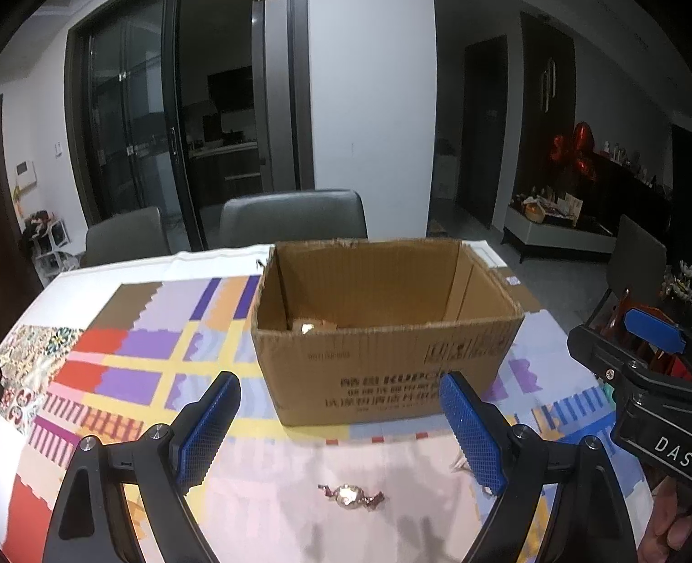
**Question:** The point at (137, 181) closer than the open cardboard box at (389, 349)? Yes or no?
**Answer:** No.

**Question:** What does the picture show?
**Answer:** A gripper's open jaws face a wrapped candy and an open cardboard box on a table with a colorful cloth.

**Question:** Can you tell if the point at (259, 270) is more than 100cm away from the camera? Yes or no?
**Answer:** No.

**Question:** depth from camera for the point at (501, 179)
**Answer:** About 227.0cm from the camera.

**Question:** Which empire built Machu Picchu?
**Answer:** The Inca Empire built Machu Picchu.

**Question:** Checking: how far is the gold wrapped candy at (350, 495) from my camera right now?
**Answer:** It's about 20.2cm away.

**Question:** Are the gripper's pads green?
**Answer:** No, they are blue.

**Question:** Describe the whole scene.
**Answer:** An open cardboard box stands on a table with a colorful patterned cloth, and a shiny wrapped candy lies in front of it. Black gripper jaws with blue pads reach in from the bottom, and part of another gripper is at the right. Dark chairs, a glass sliding door and a cabinet with red balloons are in the background.

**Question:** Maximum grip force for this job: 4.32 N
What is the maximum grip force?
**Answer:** 4.32 N

